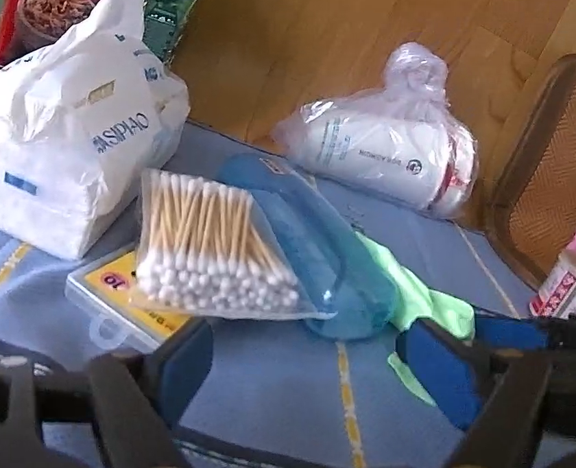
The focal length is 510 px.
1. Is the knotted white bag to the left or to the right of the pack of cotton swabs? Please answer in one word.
Left
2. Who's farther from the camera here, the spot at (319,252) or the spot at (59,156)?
I'd go with the spot at (319,252).
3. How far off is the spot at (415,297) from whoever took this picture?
I'd estimate 24.5 cm.
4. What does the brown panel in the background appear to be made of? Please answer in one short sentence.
The brown panel appears to be made of wood.
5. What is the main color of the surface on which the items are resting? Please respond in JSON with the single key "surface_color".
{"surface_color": "blue"}
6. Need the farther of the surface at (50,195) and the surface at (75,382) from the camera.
The surface at (50,195) is further.
